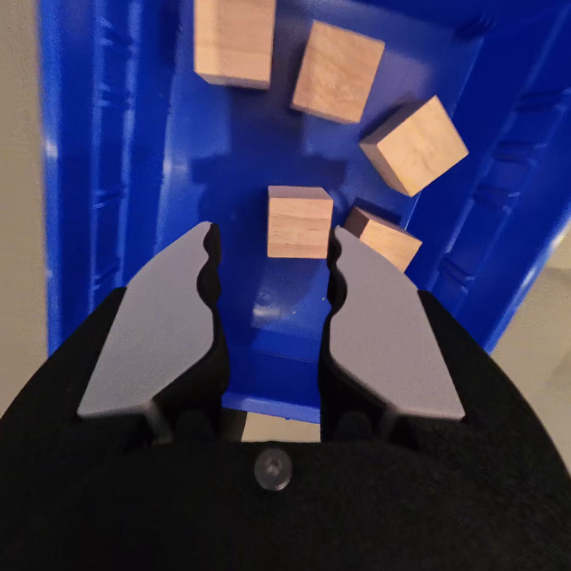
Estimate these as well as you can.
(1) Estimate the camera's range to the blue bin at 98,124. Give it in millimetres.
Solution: Approximately 127 mm.
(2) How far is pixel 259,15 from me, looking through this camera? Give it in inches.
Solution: Approximately 5.4 in.
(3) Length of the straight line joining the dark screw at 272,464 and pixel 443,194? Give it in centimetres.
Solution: Approximately 19.9 cm.
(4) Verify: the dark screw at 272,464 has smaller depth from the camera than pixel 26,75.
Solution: Yes.
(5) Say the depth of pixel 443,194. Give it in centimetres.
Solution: Approximately 19.9 cm.
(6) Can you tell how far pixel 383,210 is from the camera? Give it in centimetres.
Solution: Approximately 22.7 cm.
